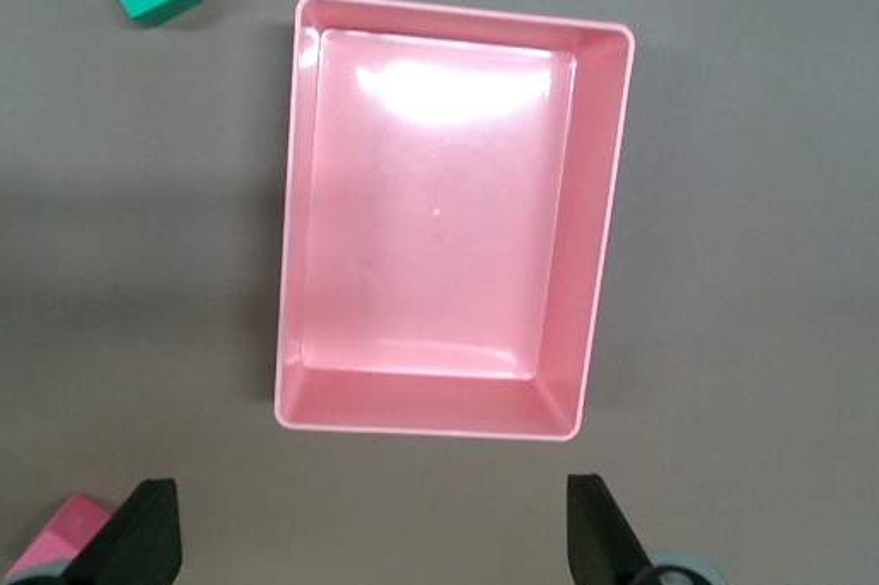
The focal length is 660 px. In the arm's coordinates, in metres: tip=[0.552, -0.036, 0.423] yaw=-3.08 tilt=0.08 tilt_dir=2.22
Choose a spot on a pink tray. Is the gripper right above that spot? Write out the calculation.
Pink tray: pixel (456, 132)
Going straight down, the gripper lands at: (378, 225)
Offset right in the image ≈ 0.068 m
Offset up in the image ≈ 0.081 m
Image right, in the arm's axes = (cos(yaw), sin(yaw)) = (cos(-3.08), sin(-3.08)) = (-0.998, -0.062)
Image up, in the arm's axes = (-sin(yaw), cos(yaw)) = (0.062, -0.998)
Move = offset right × image right + offset up × image up = 0.068 × (-0.998, -0.062) + 0.081 × (0.062, -0.998) = (-0.063, -0.085) m
New position = tip + move = (0.552, -0.036) + (-0.063, -0.085) = (0.489, -0.121) m
Distance to move = √((-0.063)² + (-0.085)²) = 0.106 m
Lined up (within 0.02 m)? 0.106 ≥ 0.02, so no
